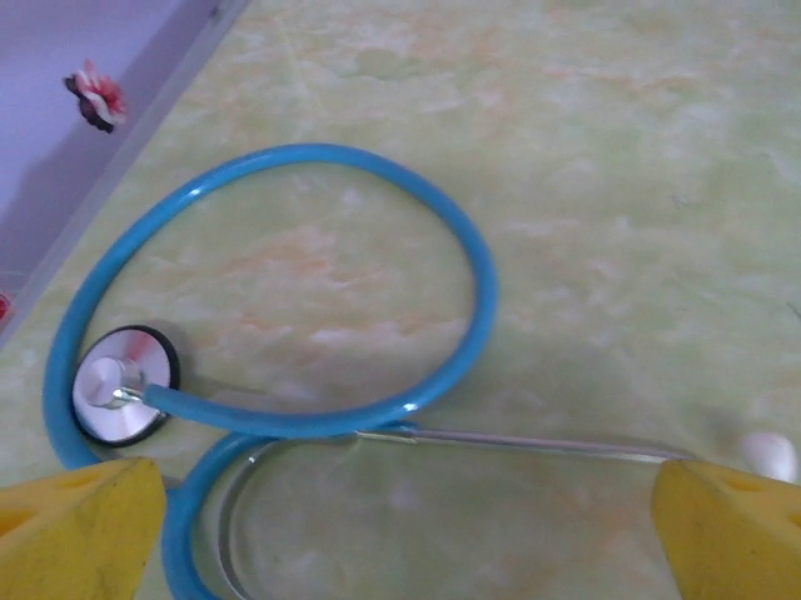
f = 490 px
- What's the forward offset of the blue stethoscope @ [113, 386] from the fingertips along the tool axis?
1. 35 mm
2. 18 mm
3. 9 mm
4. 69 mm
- 4.
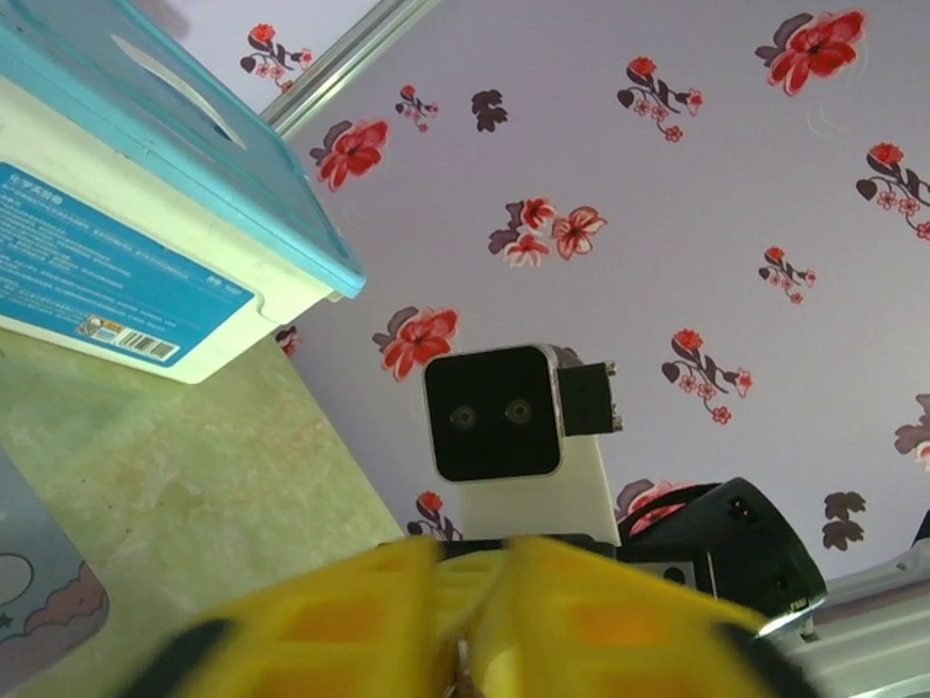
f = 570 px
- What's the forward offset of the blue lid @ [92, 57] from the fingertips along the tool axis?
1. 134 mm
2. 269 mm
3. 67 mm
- 2.
